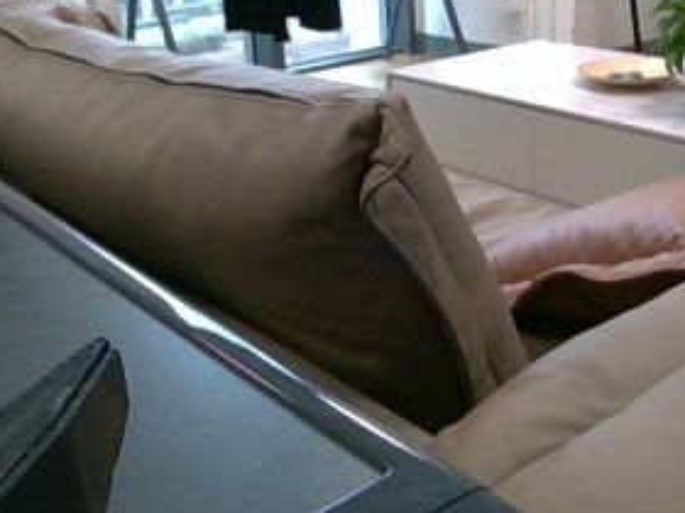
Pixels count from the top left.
Distance of point x=77, y=409 from the lens? Give it in millimetres. No need to be exact.
=> 91
How far from the camera would you say point x=395, y=379 is? Give it in millimetres. No need to be exact.
=> 714
What depth would a depth sensor at the camera report for point x=329, y=218? Give it in millimetres. No need to be exact.
=> 659
